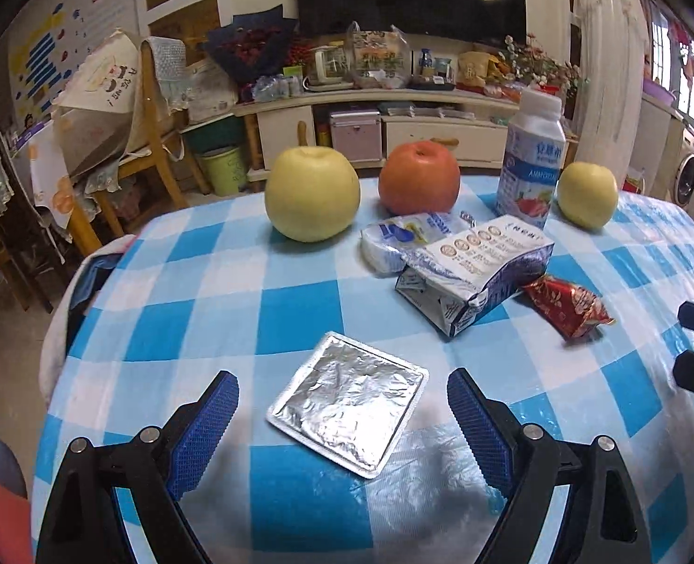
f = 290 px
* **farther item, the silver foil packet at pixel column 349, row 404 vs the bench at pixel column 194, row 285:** the bench
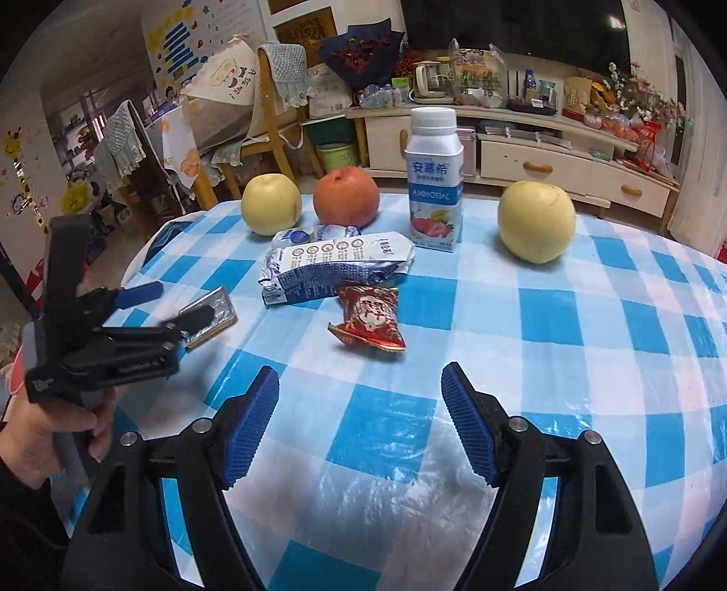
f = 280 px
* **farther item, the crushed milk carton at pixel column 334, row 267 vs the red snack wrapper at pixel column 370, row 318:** the crushed milk carton
